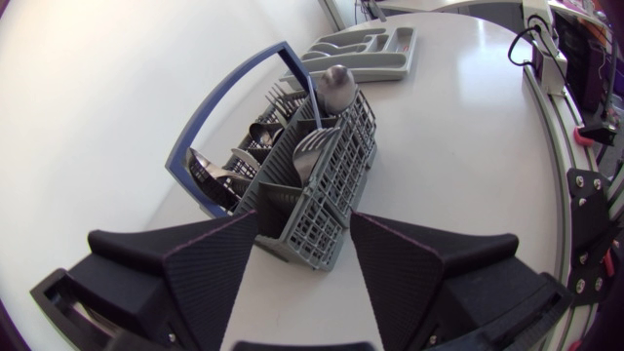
### Is the basket at (311,185) further back in the scene than the spot at (263,254)?
[A] Yes
[B] No
B

### Guess how far the spot at (156,195) is from the lens.
[A] 37.2cm
[B] 59.9cm
B

### Give the 3D distance separating the spot at (156,195) and the basket at (311,185).
[A] 64.0cm
[B] 137.2cm
A

### Is the distance from the camera to the spot at (358,225) greater than the distance to the spot at (122,190)?
[A] No
[B] Yes
A

### Which one is deeper in the image, the spot at (483,214) or the spot at (338,51)?
[A] the spot at (338,51)
[B] the spot at (483,214)
A

### Estimate the distance between the camera and the spot at (386,294).
[A] 6.6cm
[B] 3.1cm
[C] 1.5cm
[D] 13.9cm
A

### How far is the spot at (122,190) away from the spot at (338,51)?
[A] 81.8cm
[B] 49.6cm
[C] 135.0cm
A

### Using depth, how far is the spot at (358,225) from the spot at (263,254)?
[A] 5.5cm
[B] 26.0cm
[C] 2.5cm
[D] 11.9cm
B

